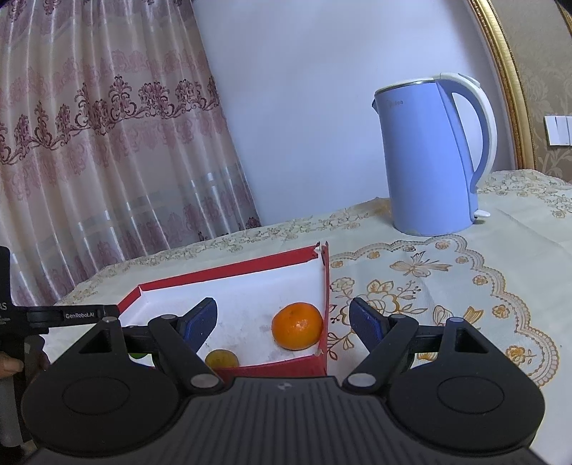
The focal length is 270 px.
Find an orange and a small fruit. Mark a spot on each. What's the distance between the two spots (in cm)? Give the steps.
Orange: pixel (296, 327), depth ≈ 21.6 cm
Small fruit: pixel (217, 359), depth ≈ 20.4 cm
Gap in the image plane ≈ 7.2 cm
Depth gap = 21.6 − 20.4 = 1.2 cm
Total distance = √(gap in the image plane² + depth gap²) = √(7.2² + 1.2²) = 7.3 cm
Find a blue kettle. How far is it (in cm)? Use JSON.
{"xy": [432, 176], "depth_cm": 33.0}
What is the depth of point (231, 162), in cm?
135.0
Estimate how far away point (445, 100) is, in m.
0.289
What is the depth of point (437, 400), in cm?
4.4
